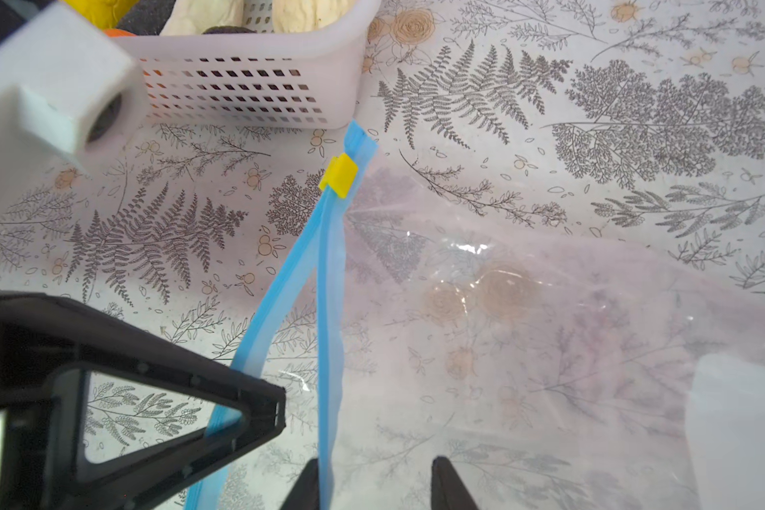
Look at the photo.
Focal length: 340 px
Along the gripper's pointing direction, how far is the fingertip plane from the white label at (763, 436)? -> 7.1 centimeters along the approach axis.
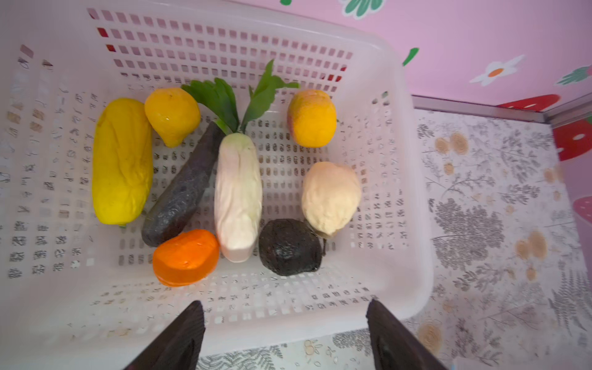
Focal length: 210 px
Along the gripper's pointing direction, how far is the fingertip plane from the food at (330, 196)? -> 13.6 centimeters along the approach axis.
